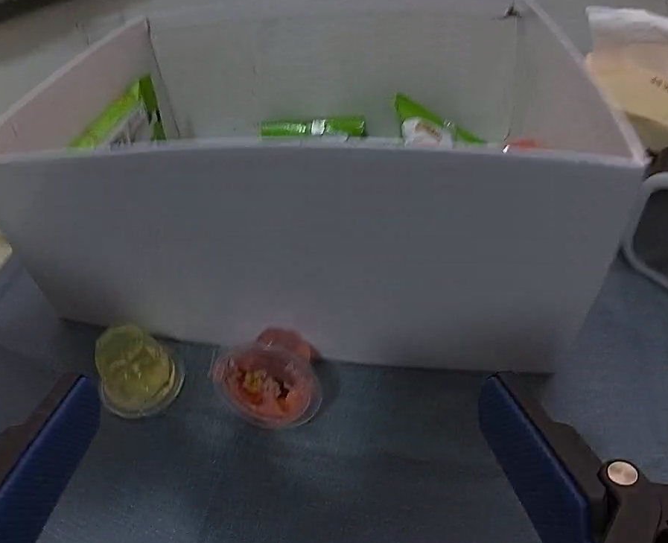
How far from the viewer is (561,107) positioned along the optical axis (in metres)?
0.194

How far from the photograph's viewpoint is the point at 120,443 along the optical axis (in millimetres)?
192

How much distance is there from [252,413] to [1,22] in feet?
2.303

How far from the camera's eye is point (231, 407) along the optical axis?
0.205 metres

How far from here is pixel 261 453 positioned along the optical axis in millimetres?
189

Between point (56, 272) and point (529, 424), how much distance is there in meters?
0.226

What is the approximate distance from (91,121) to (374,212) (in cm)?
21.9

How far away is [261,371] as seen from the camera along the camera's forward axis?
0.183 m

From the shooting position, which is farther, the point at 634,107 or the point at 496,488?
the point at 634,107

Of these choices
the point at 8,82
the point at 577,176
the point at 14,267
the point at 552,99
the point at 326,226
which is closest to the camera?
the point at 577,176

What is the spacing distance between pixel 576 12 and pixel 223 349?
0.422 meters

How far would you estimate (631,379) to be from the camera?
0.192 m

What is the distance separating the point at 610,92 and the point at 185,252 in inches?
10.35

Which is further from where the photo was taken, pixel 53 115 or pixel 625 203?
pixel 53 115

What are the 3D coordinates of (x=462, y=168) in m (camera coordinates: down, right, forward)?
(-0.029, 0.038, 0.128)

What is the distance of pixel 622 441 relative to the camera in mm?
172

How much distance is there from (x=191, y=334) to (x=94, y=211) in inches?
3.32

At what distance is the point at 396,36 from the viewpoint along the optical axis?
284 millimetres

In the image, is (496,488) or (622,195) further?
(496,488)

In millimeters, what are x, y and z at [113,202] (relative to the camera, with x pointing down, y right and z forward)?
(-26, -85, 162)

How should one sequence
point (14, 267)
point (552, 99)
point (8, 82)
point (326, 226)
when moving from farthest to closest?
1. point (8, 82)
2. point (14, 267)
3. point (552, 99)
4. point (326, 226)

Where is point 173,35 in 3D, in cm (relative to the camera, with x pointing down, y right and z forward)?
(-18.2, -12.1, 30.3)

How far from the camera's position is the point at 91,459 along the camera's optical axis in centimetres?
18.6
